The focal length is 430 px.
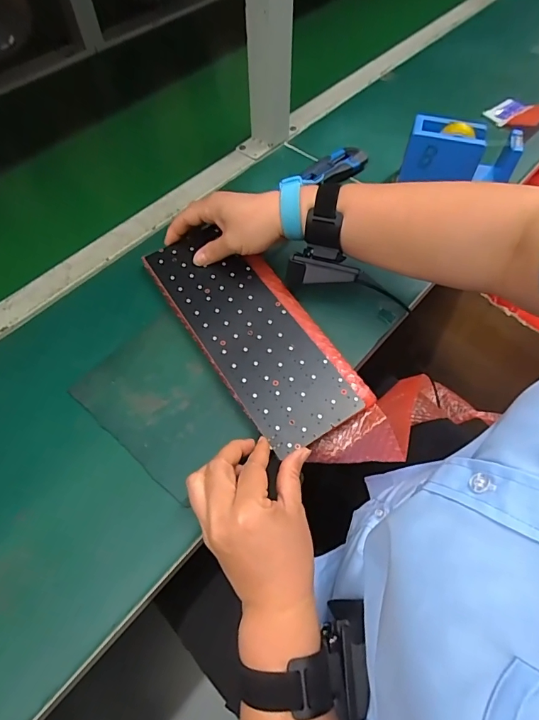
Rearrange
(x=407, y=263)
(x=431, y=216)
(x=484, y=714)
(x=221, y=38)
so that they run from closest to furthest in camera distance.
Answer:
(x=484, y=714) < (x=431, y=216) < (x=407, y=263) < (x=221, y=38)

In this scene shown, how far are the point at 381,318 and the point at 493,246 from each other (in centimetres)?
13.2

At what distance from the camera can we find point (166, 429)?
39.5cm

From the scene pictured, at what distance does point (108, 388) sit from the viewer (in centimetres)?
41.8

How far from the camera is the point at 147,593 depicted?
1.092 feet

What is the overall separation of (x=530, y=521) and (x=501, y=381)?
607 millimetres

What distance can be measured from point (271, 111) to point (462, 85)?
427 mm

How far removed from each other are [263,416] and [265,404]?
0.039 ft

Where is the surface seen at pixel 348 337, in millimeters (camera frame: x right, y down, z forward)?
(84, -24, 453)

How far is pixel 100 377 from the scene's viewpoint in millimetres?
425

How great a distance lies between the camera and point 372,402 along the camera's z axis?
15.74 inches

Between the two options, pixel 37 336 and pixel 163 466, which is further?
pixel 37 336

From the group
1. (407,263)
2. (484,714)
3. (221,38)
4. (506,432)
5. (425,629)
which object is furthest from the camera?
(221,38)

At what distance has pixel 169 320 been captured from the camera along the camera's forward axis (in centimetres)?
46.1

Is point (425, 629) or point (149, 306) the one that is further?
point (149, 306)

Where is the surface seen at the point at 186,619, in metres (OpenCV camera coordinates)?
(-0.094, 0.296, 0.485)

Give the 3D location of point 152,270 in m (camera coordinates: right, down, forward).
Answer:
(-0.131, -0.101, 0.478)

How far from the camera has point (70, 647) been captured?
1.031ft

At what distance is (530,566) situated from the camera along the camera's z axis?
19.4cm

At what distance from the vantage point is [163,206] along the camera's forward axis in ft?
1.821

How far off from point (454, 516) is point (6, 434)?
1.262ft

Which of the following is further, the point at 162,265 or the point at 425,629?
the point at 162,265

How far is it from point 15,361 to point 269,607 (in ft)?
1.106
